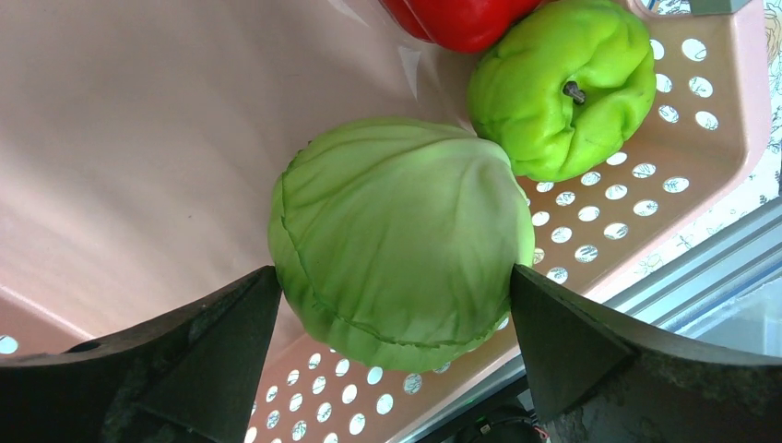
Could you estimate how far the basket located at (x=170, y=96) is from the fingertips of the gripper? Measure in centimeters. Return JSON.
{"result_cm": 11.2}

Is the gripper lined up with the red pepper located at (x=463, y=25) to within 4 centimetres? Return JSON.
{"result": false}

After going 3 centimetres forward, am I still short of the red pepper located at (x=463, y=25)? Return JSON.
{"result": true}

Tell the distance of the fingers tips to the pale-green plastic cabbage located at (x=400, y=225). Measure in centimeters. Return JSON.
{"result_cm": 3.4}

